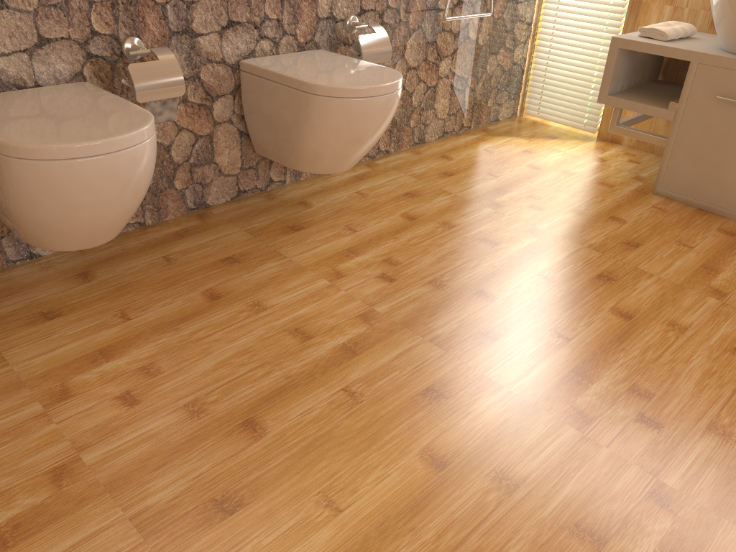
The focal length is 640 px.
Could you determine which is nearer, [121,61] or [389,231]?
[121,61]

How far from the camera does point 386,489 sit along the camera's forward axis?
1.25m

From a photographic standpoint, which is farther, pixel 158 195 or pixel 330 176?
pixel 330 176

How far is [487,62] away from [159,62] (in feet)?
5.92

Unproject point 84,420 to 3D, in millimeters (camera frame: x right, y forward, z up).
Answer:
(-608, 1367, -311)

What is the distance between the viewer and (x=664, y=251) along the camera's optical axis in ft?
7.21

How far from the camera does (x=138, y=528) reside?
3.75ft

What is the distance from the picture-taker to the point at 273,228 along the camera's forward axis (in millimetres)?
2204

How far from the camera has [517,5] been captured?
3102 millimetres

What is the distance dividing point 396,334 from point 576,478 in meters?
0.59

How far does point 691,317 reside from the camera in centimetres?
184

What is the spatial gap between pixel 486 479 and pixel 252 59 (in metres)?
1.57

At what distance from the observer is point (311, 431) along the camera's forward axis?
4.50ft

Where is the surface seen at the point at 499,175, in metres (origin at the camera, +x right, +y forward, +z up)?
(0.57, 2.75, 0.44)

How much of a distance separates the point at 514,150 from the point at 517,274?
47.7 inches

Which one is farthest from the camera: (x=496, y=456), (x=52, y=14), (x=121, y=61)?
(x=121, y=61)

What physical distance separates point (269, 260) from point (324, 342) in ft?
1.52

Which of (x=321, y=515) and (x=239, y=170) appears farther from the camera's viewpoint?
(x=239, y=170)

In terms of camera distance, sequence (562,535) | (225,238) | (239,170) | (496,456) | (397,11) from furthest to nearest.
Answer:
(397,11) → (239,170) → (225,238) → (496,456) → (562,535)

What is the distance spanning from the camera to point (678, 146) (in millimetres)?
2513

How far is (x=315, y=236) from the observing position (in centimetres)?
216

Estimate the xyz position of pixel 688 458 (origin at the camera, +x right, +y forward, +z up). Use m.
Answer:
(0.68, 1.36, -0.39)

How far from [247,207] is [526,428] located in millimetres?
1356
